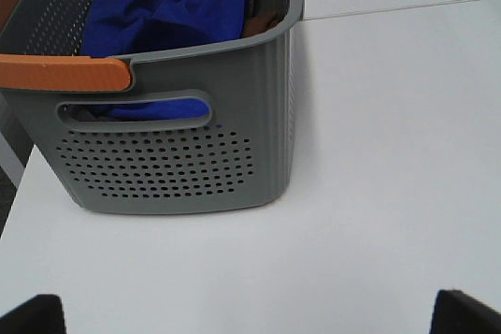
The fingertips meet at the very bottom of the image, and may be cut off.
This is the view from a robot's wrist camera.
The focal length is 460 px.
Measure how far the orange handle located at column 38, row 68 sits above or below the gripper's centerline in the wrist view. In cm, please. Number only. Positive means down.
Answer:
-4.6
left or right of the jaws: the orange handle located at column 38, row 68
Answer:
left
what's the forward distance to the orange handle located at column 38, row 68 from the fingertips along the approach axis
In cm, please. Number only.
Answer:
23.4
